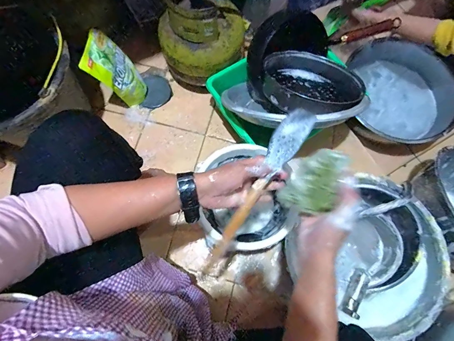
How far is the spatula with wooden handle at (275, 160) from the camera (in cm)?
41.8
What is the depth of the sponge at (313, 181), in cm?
36.4
